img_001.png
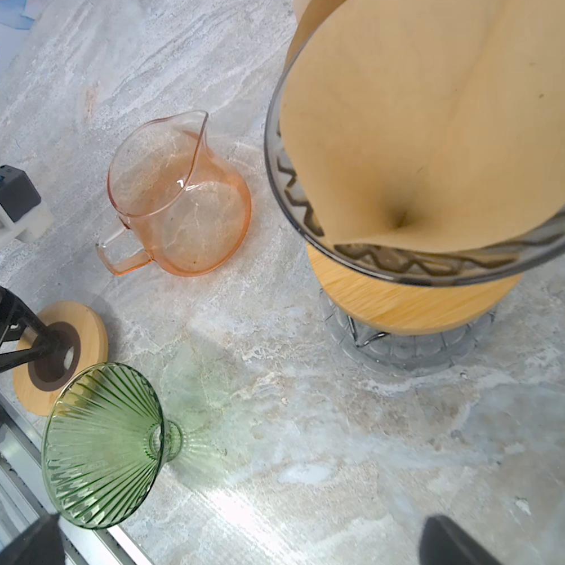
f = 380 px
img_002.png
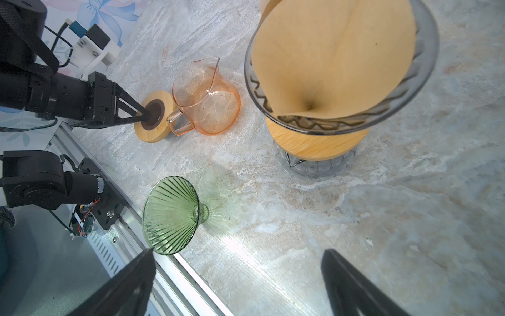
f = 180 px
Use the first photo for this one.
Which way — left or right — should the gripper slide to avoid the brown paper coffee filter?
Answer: left
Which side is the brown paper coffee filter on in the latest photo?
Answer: right
